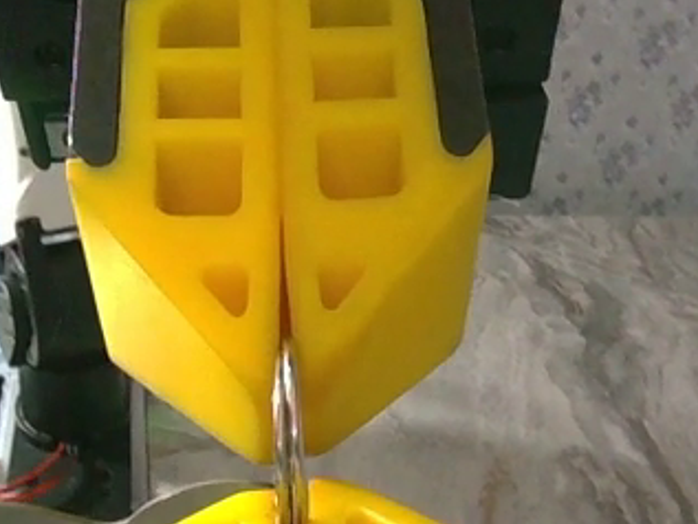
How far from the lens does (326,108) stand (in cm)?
10.2

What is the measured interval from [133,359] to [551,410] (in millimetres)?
537

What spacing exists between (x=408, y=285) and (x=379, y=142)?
0.061ft

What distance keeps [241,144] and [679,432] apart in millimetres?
577

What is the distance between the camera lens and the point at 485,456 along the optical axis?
563 mm

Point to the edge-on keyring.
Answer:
(287, 439)

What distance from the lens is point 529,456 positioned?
0.570 meters

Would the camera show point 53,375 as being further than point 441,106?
Yes

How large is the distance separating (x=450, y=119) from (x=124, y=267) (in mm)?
42

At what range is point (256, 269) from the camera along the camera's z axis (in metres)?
0.094

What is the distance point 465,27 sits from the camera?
111mm

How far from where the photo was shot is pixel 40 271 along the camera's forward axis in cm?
42.8

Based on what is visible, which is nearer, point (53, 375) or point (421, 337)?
point (421, 337)

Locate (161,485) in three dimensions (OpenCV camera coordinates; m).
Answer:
(-0.110, 0.130, 0.503)

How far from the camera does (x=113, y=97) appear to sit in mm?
102

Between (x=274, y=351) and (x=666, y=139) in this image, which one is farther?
(x=666, y=139)

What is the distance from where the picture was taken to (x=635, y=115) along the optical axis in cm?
87.9

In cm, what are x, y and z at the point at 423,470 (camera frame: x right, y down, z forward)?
(4.5, 12.8, 54.6)
